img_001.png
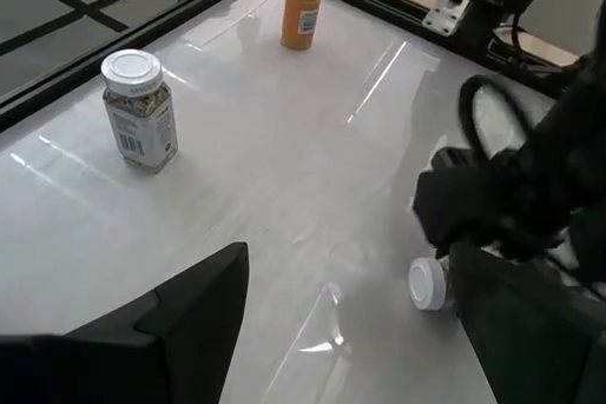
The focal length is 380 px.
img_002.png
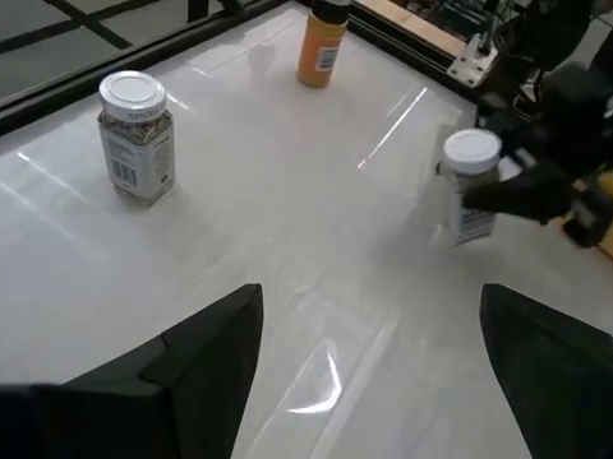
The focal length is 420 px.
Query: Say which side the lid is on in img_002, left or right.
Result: Left
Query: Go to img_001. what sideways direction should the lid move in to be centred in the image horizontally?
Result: Right
